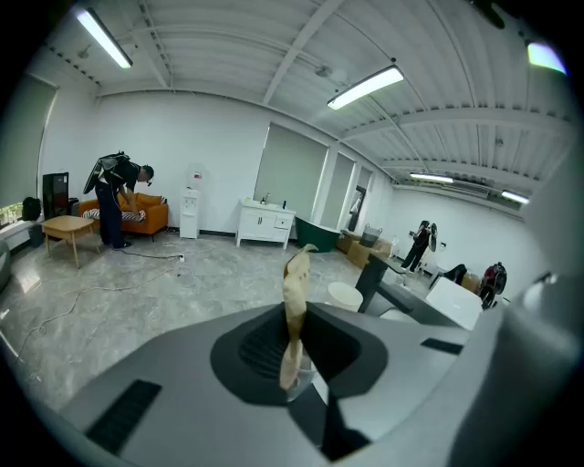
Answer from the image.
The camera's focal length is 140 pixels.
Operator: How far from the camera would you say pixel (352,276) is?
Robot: 2.25 m
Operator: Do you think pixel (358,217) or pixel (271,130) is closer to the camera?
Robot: Pixel (271,130)
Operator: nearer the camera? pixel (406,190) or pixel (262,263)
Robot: Pixel (262,263)
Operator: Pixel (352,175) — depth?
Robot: 3.48 m
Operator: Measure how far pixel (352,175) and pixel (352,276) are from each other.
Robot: 2.76 m
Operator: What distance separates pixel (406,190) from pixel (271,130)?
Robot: 4.61 m
